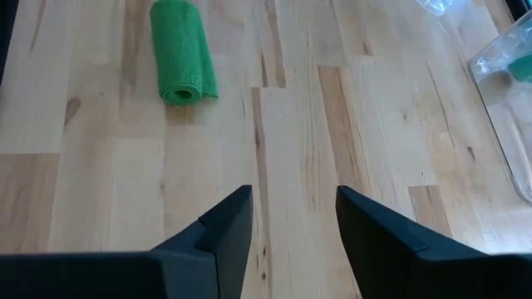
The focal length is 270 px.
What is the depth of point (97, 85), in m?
0.261
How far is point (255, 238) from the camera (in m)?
0.250
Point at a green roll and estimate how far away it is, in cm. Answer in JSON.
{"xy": [185, 70], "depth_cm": 25.1}
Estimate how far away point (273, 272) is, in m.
0.244
